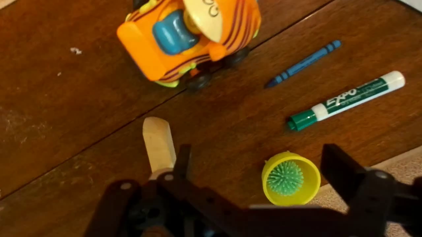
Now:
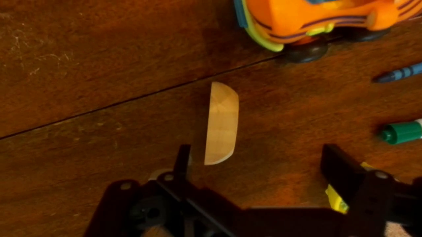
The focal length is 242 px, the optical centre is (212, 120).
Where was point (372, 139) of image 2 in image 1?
[286, 130]
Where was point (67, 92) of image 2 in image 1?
[48, 149]
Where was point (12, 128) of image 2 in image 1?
[16, 185]
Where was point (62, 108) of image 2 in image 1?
[47, 162]
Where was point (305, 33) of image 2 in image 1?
[178, 72]
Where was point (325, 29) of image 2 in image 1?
[191, 66]
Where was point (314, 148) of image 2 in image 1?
[243, 149]
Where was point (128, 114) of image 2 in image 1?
[94, 155]
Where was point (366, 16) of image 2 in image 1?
[208, 54]
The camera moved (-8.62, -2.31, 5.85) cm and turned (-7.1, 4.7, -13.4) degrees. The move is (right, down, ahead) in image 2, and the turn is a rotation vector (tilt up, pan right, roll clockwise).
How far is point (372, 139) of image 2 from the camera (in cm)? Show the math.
Same point in image 1: (286, 130)
Lens distortion: small
Corrected for the turn = (286, 130) rotated by (7.1, -4.7, 13.4) degrees = (264, 115)
Disparity in x = 264 - 372 = -108 px
Pixels from centre = 264 - 212 = 52 px
Depth = (focal length · move right - pixels from centre · move ahead) / disparity = (242 · (-8.62) - 52 · 5.85) / (-108) = (-2086.04 - 304.2) / (-108) = -2390.24 / (-108) = 22.1 cm
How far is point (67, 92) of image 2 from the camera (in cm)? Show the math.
Same point in image 1: (48, 149)
Lens distortion: small
Corrected for the turn = (48, 149) rotated by (7.1, -4.7, 13.4) degrees = (18, 76)
Disparity in x = 18 - 67 = -49 px
Pixels from centre = 18 - 212 = -194 px
Depth = (focal length · move right - pixels from centre · move ahead) / disparity = (242 · (-8.62) - (-194) · 5.85) / (-49) = (-2086.04 - (-1134.9)) / (-49) = -951.14 / (-49) = 19.4 cm
